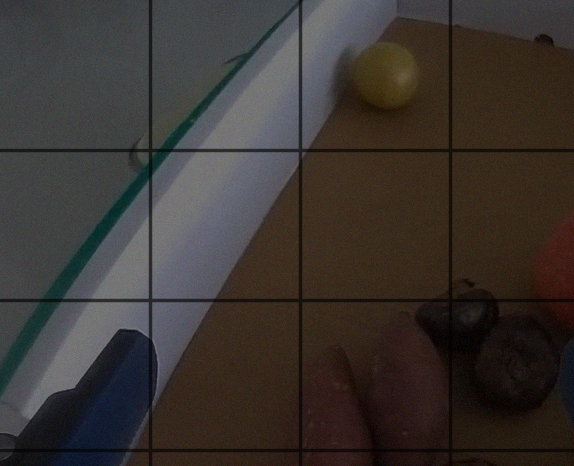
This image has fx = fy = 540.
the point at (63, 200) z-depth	124.0 centimeters.
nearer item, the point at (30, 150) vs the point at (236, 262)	The point at (236, 262).
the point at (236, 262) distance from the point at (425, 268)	10.9 centimeters.
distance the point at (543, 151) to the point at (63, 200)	116.1 centimeters.
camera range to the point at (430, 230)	31.1 centimeters.
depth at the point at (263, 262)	31.5 centimeters.
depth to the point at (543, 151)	33.5 centimeters.
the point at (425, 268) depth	29.6 centimeters.
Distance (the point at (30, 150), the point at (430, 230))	134.6 centimeters.
